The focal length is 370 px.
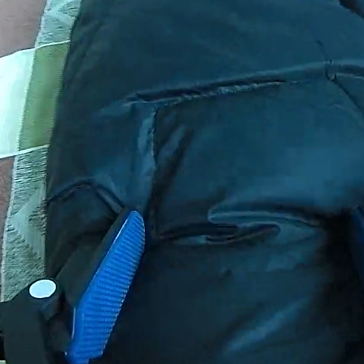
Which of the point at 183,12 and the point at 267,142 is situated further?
the point at 183,12

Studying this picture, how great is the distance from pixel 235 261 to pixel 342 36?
89mm

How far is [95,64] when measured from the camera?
139mm

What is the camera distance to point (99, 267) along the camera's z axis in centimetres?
8.6

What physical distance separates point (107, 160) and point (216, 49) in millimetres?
53

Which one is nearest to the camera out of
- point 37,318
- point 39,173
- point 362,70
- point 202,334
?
point 37,318

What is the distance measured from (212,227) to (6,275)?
14.3 cm

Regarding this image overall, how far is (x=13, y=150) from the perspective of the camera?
0.239m

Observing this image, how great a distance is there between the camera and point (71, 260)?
89 millimetres

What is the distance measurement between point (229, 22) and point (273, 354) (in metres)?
0.111

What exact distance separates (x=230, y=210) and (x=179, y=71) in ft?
0.168

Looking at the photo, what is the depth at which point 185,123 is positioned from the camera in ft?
0.383

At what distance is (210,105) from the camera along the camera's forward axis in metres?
0.117

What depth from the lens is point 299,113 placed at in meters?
0.112

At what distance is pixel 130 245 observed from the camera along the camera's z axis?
103mm

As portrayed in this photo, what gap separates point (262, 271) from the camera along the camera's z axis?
0.100m

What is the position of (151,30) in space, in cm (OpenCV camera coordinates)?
(-1.3, -5.7, 13.5)

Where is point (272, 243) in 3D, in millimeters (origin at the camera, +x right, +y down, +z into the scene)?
(25, 18, 104)

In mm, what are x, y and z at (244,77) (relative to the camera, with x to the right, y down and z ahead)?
(20, -34, 118)

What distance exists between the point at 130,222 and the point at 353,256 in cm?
6.4

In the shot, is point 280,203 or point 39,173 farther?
point 39,173

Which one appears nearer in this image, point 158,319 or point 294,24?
point 158,319

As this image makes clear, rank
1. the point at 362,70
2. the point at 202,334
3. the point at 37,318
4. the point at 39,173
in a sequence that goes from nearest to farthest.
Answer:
1. the point at 37,318
2. the point at 202,334
3. the point at 362,70
4. the point at 39,173
